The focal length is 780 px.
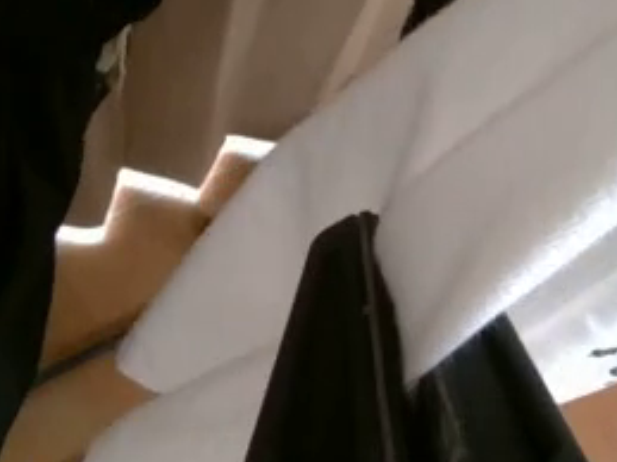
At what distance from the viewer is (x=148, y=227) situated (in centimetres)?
132.3

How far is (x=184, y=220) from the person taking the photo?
1341mm

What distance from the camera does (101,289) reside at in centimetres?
125.5

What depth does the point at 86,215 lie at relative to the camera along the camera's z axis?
125.4cm

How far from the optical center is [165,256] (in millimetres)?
1301

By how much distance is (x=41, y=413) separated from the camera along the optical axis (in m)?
1.155

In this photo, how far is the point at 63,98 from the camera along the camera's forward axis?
298 mm
